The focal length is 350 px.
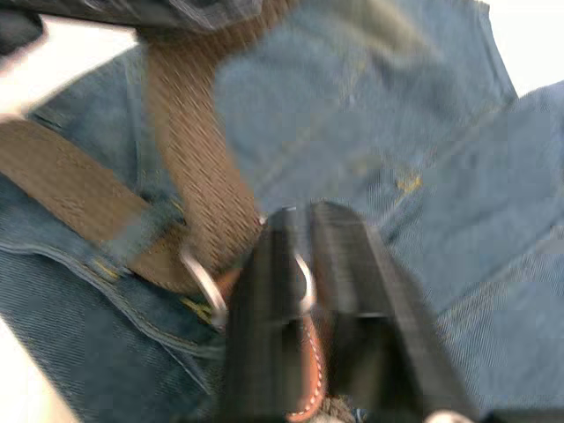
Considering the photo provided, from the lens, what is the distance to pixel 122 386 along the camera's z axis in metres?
0.15

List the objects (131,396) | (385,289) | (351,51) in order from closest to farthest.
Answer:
(385,289), (131,396), (351,51)

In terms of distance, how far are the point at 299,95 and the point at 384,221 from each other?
12.2 centimetres

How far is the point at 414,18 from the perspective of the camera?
1.130ft

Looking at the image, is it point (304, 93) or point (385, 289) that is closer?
point (385, 289)

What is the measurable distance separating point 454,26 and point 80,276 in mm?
393

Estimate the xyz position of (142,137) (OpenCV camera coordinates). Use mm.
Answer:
(-87, -46, 211)

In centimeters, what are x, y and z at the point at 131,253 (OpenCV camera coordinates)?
(-7.0, 1.9, 15.8)

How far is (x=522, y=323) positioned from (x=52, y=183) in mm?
261

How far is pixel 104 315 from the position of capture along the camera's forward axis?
16.3cm

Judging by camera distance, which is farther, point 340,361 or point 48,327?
point 48,327

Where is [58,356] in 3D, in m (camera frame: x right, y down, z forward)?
(-0.102, 0.066, 0.154)

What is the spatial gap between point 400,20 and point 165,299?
0.996 ft

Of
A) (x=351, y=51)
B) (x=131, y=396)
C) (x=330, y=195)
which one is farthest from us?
(x=351, y=51)

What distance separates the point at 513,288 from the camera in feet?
0.67

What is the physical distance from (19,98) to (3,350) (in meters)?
0.17

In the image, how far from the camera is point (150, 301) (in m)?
0.16

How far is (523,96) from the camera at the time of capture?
287mm

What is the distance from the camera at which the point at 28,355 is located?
0.516ft

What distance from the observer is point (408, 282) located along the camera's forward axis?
6.4cm

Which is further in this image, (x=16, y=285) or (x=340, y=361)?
(x=16, y=285)

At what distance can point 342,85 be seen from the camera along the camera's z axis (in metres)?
0.28

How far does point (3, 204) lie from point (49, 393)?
0.309ft
